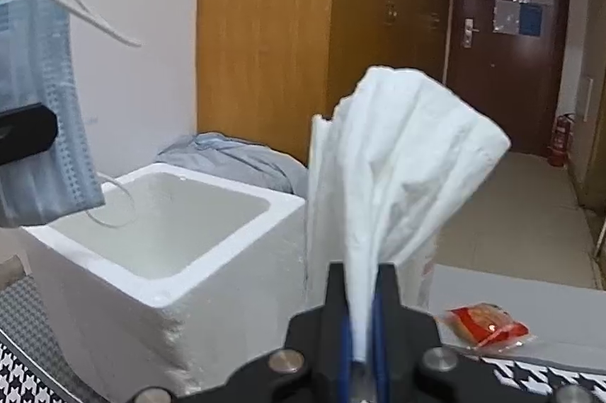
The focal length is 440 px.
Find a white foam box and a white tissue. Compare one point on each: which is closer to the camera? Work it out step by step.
White foam box: at (173, 300), depth ≈ 21.4 cm
White tissue: at (401, 153), depth ≈ 13.8 cm
Depths: 13.8 < 21.4
Closer: white tissue
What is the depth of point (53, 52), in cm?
13.1
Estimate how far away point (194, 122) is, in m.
1.712
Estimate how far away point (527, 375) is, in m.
0.366
